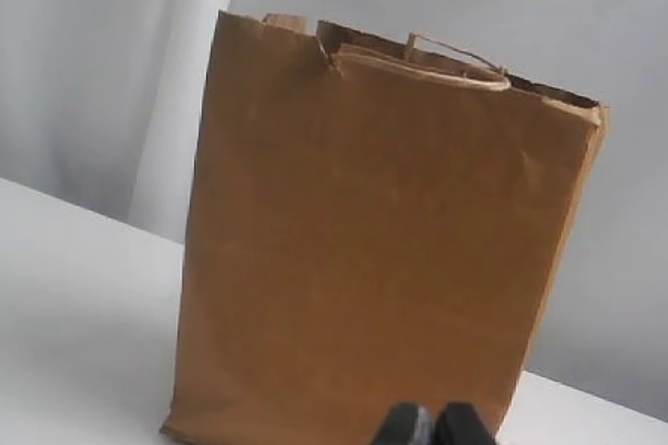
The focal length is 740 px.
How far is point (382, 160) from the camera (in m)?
0.385
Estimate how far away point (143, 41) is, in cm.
78.1
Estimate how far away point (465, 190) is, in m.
0.381
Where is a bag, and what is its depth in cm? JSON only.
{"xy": [387, 187], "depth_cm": 39.0}
